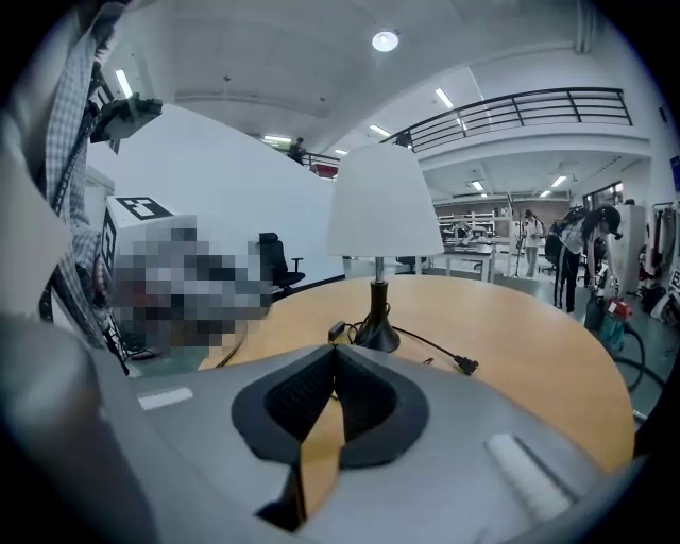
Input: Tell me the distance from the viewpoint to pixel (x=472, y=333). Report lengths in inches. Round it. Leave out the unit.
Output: 11
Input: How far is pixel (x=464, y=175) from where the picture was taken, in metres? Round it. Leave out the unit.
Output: 2.90
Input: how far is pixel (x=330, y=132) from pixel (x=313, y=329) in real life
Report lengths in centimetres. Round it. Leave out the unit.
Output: 674
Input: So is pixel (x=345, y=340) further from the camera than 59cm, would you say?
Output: Nope
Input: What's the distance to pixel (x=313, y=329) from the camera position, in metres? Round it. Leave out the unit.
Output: 0.39
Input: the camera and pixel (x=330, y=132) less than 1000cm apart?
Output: Yep
